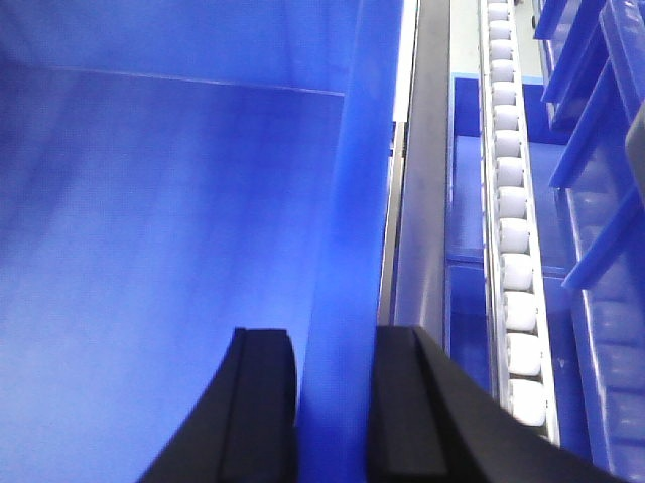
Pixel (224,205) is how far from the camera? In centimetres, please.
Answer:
About 31.8 centimetres.
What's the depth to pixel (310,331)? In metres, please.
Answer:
Maybe 0.106 metres.
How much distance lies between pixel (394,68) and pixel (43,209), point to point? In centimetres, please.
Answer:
roughly 26.2 centimetres
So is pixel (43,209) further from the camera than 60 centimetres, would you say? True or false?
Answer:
false
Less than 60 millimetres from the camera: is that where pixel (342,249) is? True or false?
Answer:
false
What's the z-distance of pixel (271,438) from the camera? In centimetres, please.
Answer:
The depth is 7.7 centimetres.
